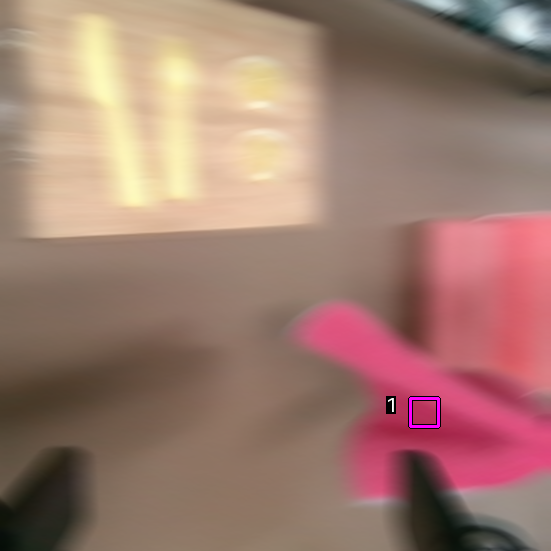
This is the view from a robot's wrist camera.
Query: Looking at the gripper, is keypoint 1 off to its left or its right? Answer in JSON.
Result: {"result": "right"}
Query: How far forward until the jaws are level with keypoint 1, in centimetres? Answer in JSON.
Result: {"result_cm": 29.2}
